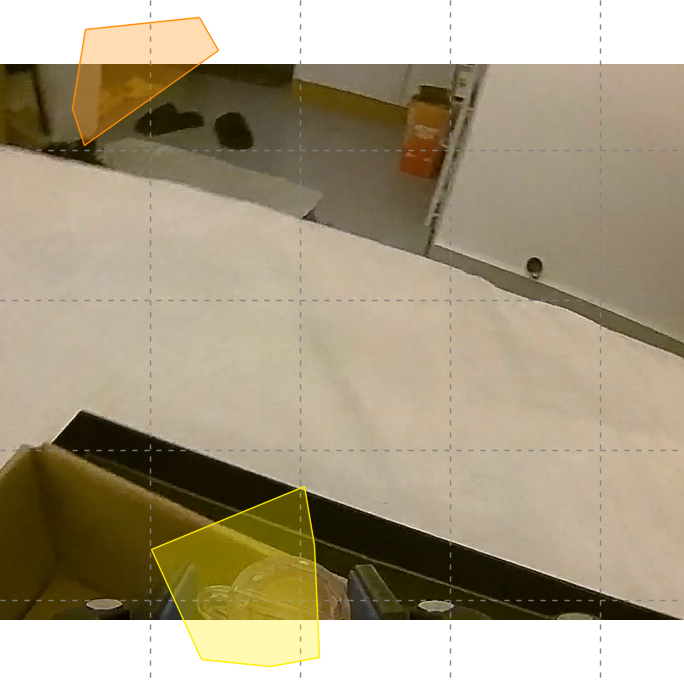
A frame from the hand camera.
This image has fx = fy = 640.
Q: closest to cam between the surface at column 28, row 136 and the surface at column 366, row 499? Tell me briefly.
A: It's the surface at column 366, row 499.
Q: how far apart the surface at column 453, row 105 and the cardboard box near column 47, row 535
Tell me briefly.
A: I'd say 200.5 cm.
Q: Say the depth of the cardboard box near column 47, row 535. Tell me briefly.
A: About 26.1 cm.
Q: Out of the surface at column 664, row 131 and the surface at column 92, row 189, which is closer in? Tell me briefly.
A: The surface at column 92, row 189 is closer.
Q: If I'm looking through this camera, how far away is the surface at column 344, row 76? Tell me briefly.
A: Looks like 255.2 cm.
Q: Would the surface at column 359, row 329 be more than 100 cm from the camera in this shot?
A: No.
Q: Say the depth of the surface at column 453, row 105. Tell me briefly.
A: The camera is 199.7 cm from the surface at column 453, row 105.
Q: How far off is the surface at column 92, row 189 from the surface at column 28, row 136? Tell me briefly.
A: It comes to 117.7 cm.
